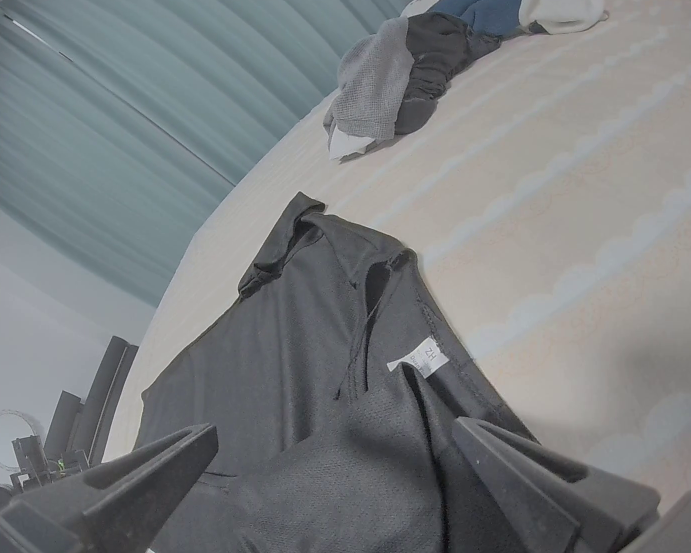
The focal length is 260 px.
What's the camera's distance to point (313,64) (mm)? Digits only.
1186

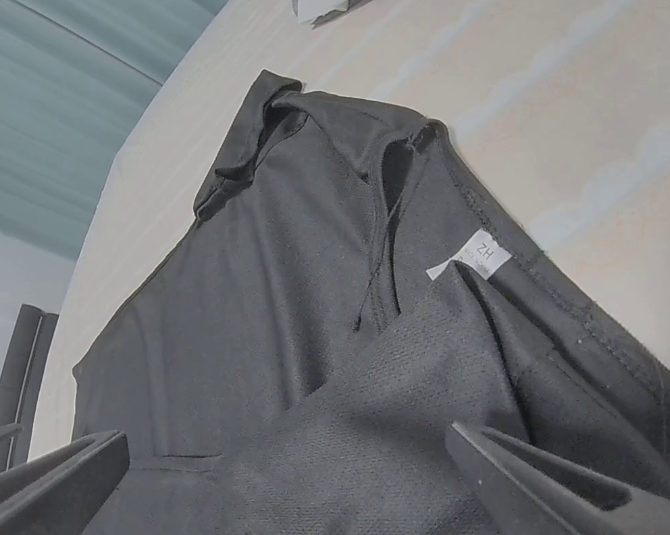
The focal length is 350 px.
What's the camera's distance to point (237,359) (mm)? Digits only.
218

